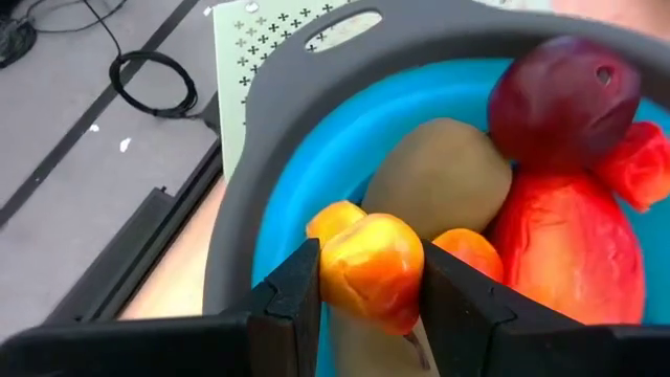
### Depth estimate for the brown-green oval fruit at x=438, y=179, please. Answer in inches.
5.2 in or so.

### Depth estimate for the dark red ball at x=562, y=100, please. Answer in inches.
4.3 in or so.

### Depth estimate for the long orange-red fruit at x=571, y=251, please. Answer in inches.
4.8 in or so.

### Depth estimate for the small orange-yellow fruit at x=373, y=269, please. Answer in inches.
3.4 in or so.

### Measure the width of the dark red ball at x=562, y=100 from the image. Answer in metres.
Probably around 0.044 m.

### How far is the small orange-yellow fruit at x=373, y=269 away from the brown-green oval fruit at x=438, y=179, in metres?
Looks like 0.061 m.

